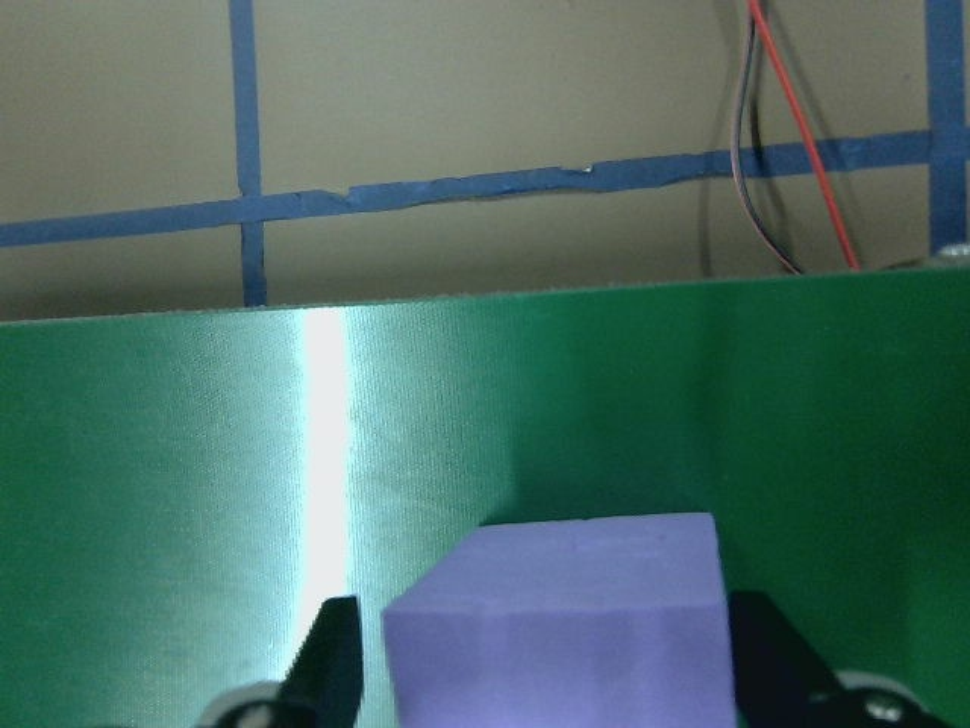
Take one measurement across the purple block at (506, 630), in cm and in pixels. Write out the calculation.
Real span ≈ 6.1 cm
Opposite edges: (385, 637), (726, 619)
Apparent span = √((726 − 385)² + (637 − 619)²) = 341 px
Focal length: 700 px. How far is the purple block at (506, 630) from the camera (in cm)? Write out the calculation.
Distance = focal length × real span / apparent span = 700 × 6.1 / 341 = 12.5 cm
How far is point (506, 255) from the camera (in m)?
0.247
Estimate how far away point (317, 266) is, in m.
0.266
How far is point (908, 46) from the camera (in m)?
0.210
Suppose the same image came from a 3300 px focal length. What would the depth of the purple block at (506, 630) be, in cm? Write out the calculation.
Distance = focal length × real span / apparent span = 3300 × 6.1 / 341 = 59.0 cm
